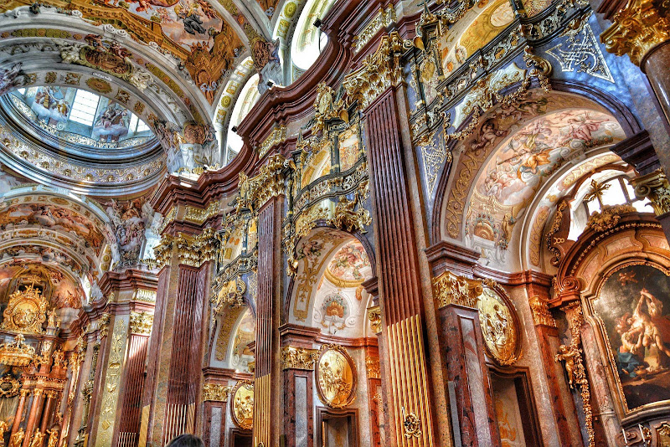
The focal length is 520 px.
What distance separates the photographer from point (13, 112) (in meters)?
18.7

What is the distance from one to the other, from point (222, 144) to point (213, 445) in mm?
8101

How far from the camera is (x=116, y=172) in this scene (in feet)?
68.9

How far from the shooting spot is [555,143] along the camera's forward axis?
7219 millimetres

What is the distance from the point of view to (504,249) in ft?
26.2

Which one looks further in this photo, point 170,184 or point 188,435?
point 170,184

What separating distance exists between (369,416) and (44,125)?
1734 cm

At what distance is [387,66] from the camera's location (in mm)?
8117

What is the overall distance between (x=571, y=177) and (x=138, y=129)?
746 inches

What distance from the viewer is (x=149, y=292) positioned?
19.2m

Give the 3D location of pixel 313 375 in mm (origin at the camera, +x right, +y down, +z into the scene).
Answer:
(-392, 2791, 9578)

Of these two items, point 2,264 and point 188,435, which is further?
point 2,264

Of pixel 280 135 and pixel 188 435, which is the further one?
pixel 280 135

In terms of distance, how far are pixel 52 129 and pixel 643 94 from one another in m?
21.2

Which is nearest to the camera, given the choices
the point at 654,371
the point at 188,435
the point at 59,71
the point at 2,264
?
the point at 188,435

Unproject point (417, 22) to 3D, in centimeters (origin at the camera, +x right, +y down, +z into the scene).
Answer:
(126, -309, 799)

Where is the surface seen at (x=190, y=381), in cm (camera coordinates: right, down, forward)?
(-332, 362, 1198)

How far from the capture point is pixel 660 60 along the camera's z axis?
4.14 metres

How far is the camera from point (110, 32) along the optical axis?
1430cm

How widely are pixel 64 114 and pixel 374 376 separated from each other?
17622 mm

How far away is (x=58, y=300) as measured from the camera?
89.8ft

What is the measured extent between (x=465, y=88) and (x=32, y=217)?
20422 millimetres

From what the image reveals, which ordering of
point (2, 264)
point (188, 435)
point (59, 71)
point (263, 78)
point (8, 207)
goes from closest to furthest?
1. point (188, 435)
2. point (263, 78)
3. point (59, 71)
4. point (8, 207)
5. point (2, 264)
